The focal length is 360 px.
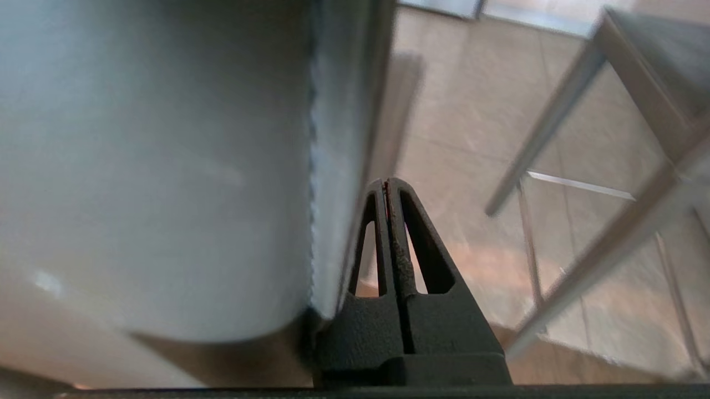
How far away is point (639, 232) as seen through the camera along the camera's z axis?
1.557 ft

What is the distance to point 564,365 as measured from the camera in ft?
2.606

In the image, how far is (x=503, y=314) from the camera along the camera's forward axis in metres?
0.862

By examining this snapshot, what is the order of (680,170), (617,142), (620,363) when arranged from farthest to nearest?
(617,142), (620,363), (680,170)

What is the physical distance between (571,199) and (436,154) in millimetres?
465

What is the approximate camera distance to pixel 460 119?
4.587 feet

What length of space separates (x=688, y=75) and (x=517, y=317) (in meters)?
0.590

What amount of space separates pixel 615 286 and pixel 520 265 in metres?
0.262

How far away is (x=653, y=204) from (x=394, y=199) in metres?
0.497

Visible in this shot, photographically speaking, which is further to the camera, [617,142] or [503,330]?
[617,142]

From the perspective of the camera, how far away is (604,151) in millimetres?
1358

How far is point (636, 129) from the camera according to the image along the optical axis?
1.485 meters

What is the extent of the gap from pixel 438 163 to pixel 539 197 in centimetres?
34.4

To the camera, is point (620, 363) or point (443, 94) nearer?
point (620, 363)

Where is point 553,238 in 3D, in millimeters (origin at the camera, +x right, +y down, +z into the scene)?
(577, 111, 1044)

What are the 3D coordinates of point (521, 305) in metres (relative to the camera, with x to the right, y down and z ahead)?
(0.410, 0.261, 0.884)

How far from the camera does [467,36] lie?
192.9 cm

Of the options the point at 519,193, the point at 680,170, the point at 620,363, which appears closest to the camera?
the point at 680,170

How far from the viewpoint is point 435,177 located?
3.804ft

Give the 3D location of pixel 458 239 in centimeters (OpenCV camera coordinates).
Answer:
(28.4, 10.9, 99.9)

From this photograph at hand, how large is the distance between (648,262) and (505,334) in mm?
549

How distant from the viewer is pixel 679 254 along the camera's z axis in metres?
1.053

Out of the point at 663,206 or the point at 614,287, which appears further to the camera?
the point at 614,287
